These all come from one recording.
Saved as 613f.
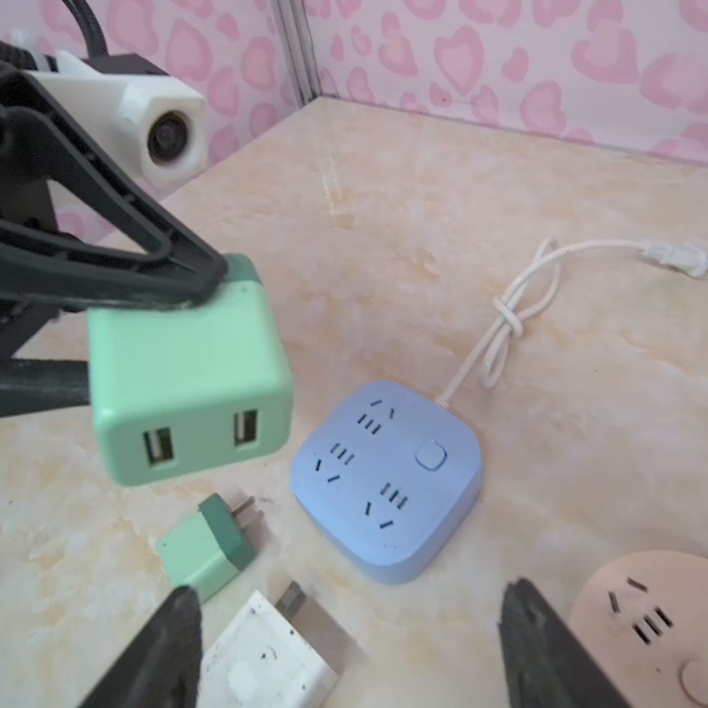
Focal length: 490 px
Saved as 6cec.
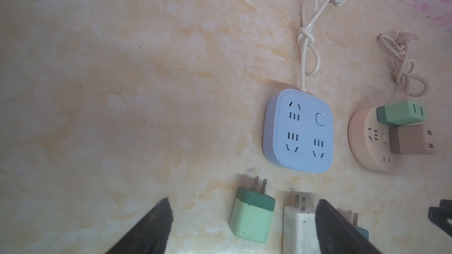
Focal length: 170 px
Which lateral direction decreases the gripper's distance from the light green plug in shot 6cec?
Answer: Right.
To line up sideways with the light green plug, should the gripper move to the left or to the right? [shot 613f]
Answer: Left.
